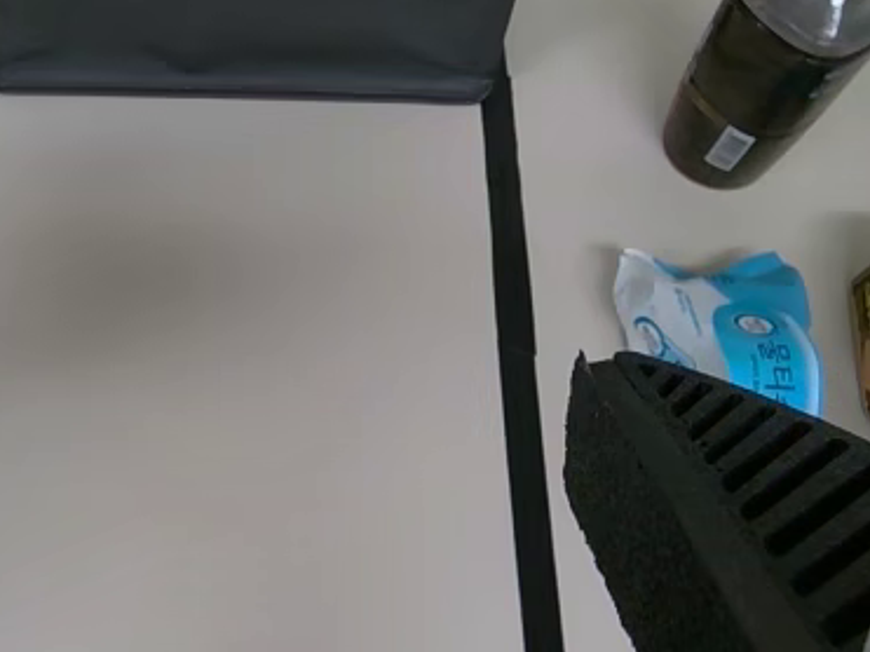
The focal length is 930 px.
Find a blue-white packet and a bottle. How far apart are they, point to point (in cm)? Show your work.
Blue-white packet: pixel (735, 324), depth ≈ 42.9 cm
Bottle: pixel (814, 5), depth ≈ 41.7 cm
Gap across the image ≈ 14.9 cm
Depth gap = 42.9 - 41.7 = 1.2 cm
Total distance = √(gap across the image² + depth gap²) = √(14.9² + 1.2²) = 14.9 cm
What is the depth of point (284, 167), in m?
0.526
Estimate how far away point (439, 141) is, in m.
0.537
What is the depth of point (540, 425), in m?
0.463
